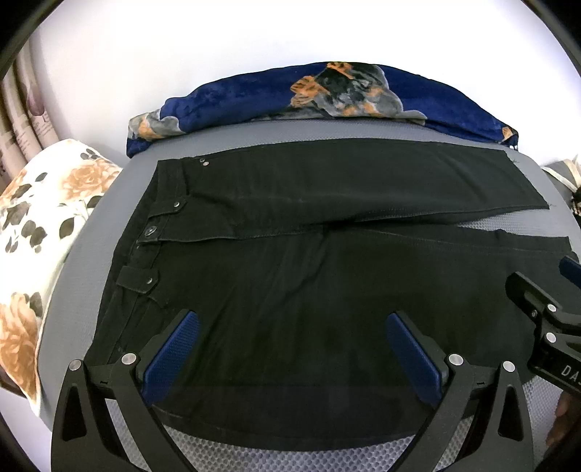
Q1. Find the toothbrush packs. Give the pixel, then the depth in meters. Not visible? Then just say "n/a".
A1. n/a

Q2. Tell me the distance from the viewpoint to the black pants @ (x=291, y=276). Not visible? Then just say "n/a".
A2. roughly 0.196m

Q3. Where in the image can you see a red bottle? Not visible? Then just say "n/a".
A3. n/a

